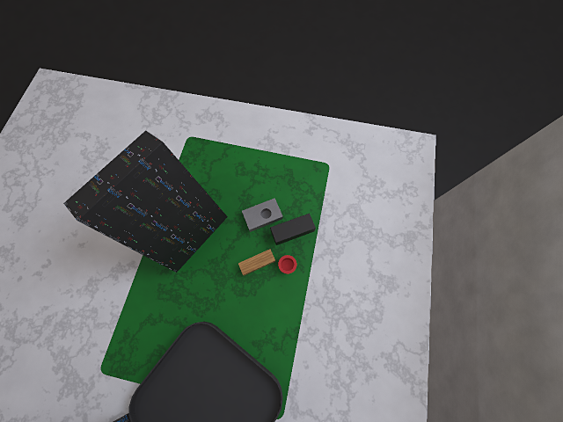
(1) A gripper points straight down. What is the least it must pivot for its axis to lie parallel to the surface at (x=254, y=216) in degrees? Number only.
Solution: 90
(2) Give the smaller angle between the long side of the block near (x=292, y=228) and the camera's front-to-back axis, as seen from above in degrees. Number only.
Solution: 69
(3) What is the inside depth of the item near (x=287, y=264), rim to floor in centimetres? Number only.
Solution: 1.1
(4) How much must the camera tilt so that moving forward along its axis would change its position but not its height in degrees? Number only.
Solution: 72
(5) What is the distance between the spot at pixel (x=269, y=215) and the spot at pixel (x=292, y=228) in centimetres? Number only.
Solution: 5.9
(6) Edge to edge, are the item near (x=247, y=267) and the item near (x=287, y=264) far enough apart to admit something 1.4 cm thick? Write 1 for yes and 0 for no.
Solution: 0
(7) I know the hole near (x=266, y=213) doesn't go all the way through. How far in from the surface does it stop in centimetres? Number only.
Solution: 1.4
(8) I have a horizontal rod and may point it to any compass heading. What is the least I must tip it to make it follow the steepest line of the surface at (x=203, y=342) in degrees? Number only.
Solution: 0
